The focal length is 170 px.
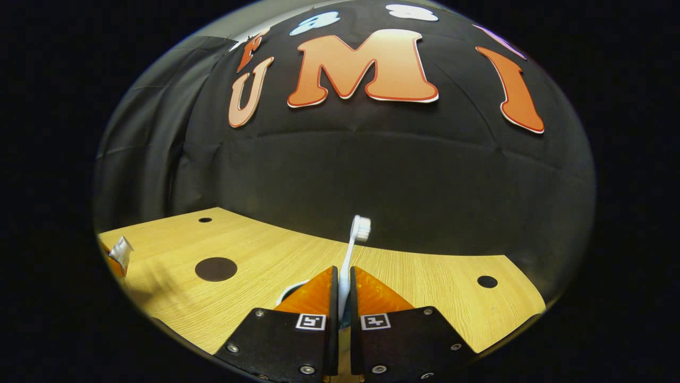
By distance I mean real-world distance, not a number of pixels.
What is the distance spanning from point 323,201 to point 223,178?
1.480ft

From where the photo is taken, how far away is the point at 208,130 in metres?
0.54

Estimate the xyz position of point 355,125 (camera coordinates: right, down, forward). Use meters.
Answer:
(0.028, -0.163, 0.318)

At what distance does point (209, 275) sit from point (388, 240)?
37.9 cm

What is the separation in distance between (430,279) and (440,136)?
0.30m

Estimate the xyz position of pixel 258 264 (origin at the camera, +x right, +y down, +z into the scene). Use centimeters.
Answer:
(-15.7, 14.9, 27.2)

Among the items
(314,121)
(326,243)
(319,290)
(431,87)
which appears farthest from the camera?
(326,243)

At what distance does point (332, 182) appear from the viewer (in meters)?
0.37

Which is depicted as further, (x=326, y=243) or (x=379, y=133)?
(x=326, y=243)

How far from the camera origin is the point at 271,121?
0.39m

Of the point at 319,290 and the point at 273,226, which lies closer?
the point at 319,290

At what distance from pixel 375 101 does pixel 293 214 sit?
36.7cm

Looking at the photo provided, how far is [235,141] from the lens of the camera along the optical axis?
0.47m

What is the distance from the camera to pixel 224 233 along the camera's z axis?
374 mm

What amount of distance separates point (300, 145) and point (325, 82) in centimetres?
18.6

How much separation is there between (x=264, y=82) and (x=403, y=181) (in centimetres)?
51.2

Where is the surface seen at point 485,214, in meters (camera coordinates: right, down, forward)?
(0.309, 0.044, 0.264)

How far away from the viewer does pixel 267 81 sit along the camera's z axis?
14.26 inches

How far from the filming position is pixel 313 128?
0.35m

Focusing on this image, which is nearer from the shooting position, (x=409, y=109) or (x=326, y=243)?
(x=409, y=109)

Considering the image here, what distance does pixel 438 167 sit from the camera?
11.13 inches

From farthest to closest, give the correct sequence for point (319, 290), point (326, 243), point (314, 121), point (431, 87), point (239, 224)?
point (239, 224) → point (326, 243) → point (314, 121) → point (431, 87) → point (319, 290)

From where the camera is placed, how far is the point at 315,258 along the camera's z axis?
320mm
